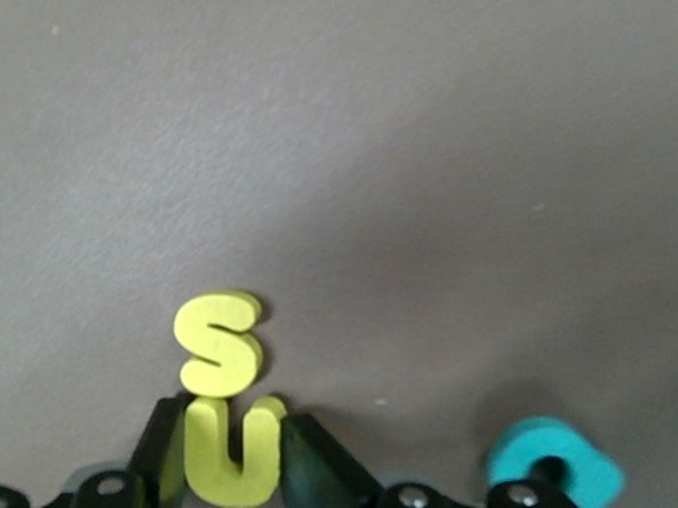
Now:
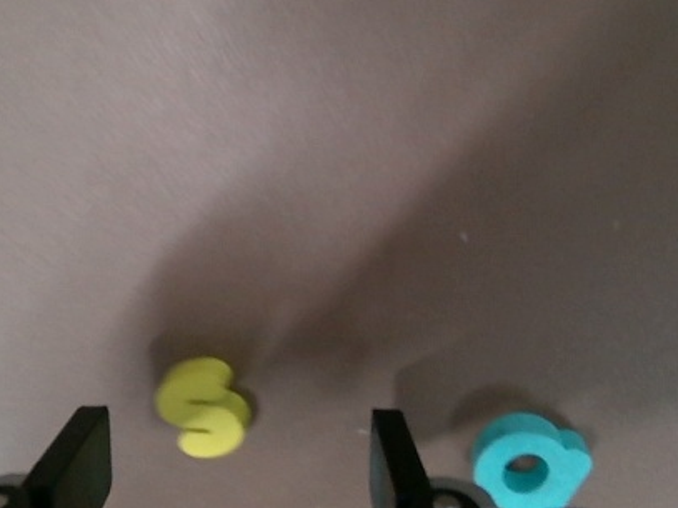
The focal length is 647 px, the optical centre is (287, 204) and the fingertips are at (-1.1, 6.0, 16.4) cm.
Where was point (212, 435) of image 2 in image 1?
[217, 370]
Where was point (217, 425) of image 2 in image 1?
[231, 359]
